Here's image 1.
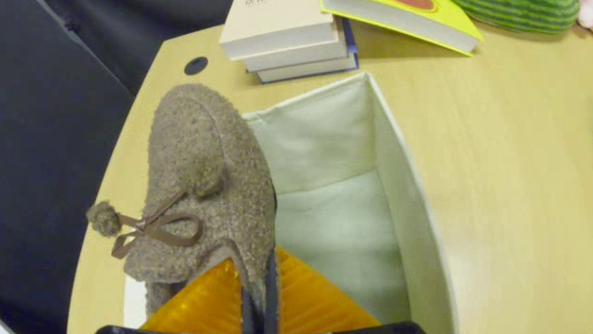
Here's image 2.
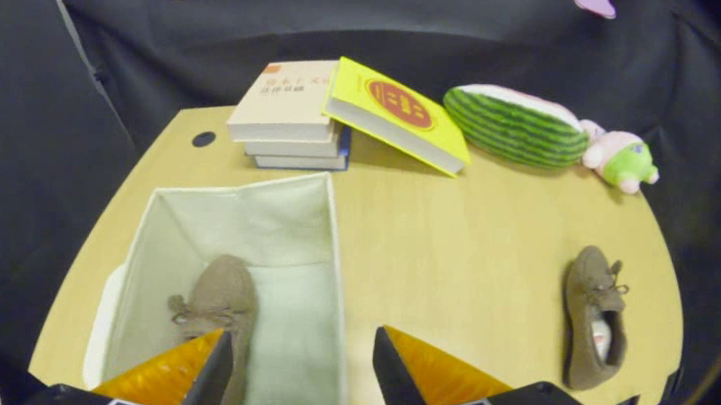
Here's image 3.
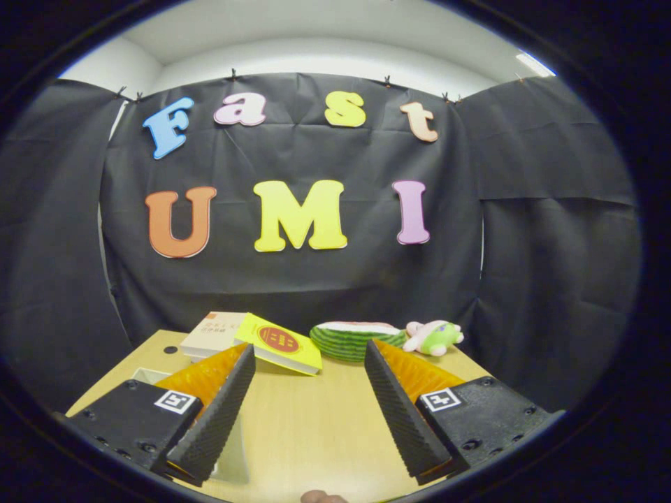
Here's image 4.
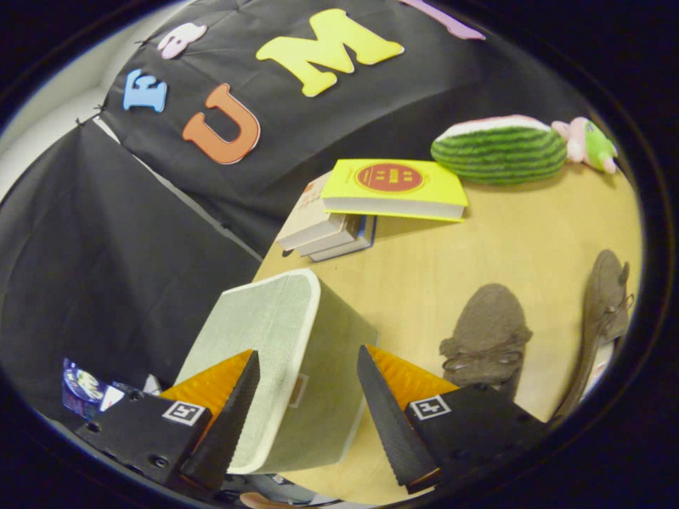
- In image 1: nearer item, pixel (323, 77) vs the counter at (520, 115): the counter at (520, 115)
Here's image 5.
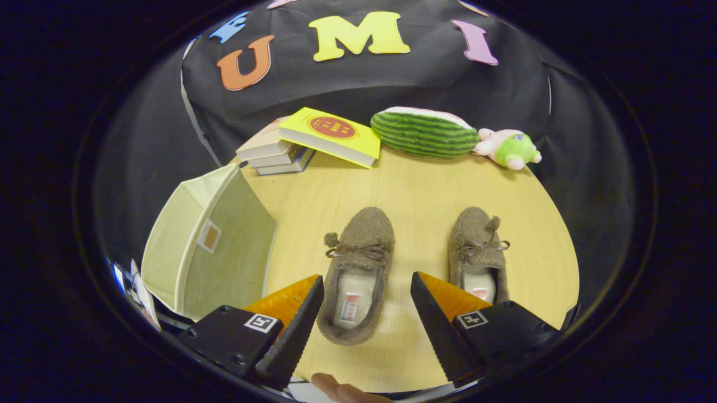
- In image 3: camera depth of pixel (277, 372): 57.7 centimeters
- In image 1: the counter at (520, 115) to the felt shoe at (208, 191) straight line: 43.5 centimeters
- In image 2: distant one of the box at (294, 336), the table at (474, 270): the table
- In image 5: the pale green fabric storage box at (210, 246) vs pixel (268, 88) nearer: the pale green fabric storage box at (210, 246)
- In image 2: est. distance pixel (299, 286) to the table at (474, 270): 24.2 centimeters
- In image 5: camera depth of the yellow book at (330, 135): 42.8 centimeters
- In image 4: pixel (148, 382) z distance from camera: 62.8 centimeters
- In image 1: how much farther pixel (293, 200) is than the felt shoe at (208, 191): 24.7 centimeters
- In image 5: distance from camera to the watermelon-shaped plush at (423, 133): 39.6 centimeters
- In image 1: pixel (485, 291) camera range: 26.4 centimeters
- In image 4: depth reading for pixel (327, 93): 51.2 centimeters
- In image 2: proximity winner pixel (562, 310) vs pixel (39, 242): pixel (562, 310)
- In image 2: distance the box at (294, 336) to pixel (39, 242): 78.2 centimeters
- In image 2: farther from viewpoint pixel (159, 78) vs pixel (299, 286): pixel (159, 78)
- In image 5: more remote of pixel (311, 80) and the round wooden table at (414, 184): pixel (311, 80)
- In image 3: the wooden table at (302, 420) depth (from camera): 37.9 centimeters
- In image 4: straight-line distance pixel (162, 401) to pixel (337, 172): 51.6 centimeters
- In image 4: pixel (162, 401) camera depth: 5.1 centimeters
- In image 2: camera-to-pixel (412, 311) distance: 37.8 centimeters
